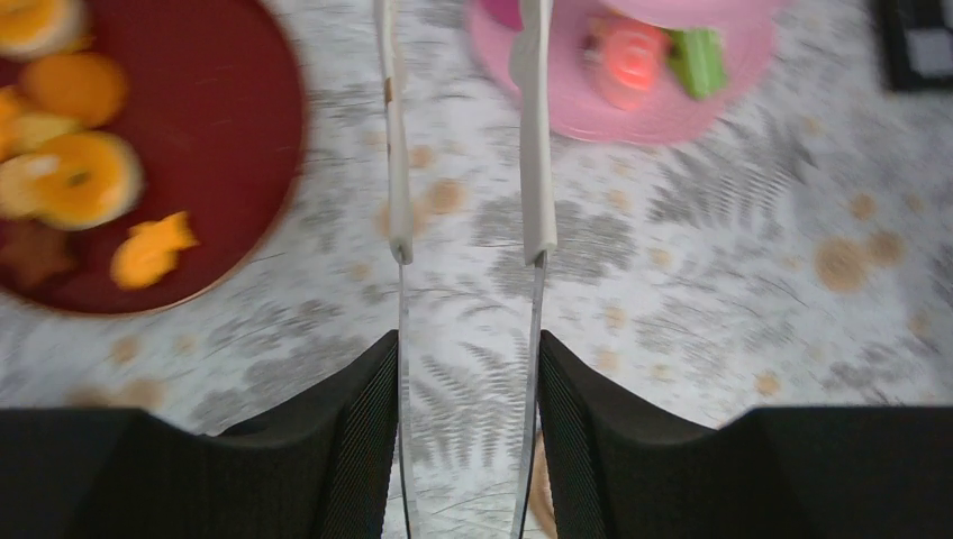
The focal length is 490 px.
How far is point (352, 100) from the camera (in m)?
0.40
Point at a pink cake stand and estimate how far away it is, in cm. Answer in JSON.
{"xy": [673, 118], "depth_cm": 39.8}
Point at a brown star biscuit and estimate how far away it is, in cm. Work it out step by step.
Location: (34, 255)
Opposite edges: (24, 222), (44, 281)
Apparent size = sqrt((44 - 24)^2 + (281 - 222)^2) = 62 px
Actual size ≈ 4.6 cm
Distance from the camera = focal length * actual size / apparent size = 490 * 4.6 / 62 = 36.4 cm
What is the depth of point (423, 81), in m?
0.40
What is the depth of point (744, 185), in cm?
40.4
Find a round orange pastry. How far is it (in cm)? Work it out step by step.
Location: (88, 190)
Opposite edges: (76, 133), (97, 225)
Apparent size = sqrt((97 - 76)^2 + (225 - 133)^2) = 94 px
Actual size ≈ 7.0 cm
Distance from the camera = focal length * actual size / apparent size = 490 * 7.0 / 94 = 36.5 cm
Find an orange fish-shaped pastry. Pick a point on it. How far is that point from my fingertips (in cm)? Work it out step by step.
Where the fingertips would meet: at (471, 335), depth ≈ 14.9 cm
Orange fish-shaped pastry: at (147, 253), depth ≈ 36.1 cm
Forward = object depth - fingertip depth = 36.1 - 14.9 = 21.2 cm
Right of the fingertips ≈ -24.7 cm
Down from the fingertips ≈ -3.5 cm
Total distance = sqrt(forward^2 + right^2 + down^2) = sqrt(21.2^2 + (-24.7)^2 + (-3.5)^2) = 32.7 cm
